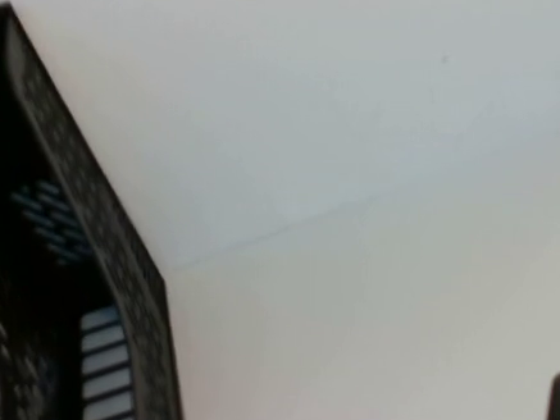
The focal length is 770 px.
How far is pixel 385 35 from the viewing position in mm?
564

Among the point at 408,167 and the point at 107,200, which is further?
the point at 408,167

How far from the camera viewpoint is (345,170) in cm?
64.3

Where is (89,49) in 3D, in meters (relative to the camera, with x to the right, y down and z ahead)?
(-0.124, -0.104, 0.511)

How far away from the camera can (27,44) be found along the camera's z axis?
0.493 metres

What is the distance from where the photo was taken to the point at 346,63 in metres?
0.571

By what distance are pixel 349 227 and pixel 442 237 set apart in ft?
0.264

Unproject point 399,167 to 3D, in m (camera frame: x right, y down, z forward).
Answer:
(0.101, -0.036, 0.656)

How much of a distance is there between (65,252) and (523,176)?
0.382 meters

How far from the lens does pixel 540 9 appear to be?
0.586 m

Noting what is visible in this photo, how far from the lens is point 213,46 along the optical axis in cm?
53.2

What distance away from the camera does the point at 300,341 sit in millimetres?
586

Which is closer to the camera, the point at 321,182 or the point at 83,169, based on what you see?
the point at 83,169

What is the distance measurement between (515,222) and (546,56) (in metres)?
0.133

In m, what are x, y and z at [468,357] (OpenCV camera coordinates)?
(0.132, 0.104, 0.541)

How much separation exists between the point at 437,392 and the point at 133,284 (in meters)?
0.222

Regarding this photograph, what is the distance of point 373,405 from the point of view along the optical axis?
531 mm

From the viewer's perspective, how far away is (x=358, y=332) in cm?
57.9

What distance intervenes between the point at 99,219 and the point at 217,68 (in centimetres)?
13.3

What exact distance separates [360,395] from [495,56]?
280mm
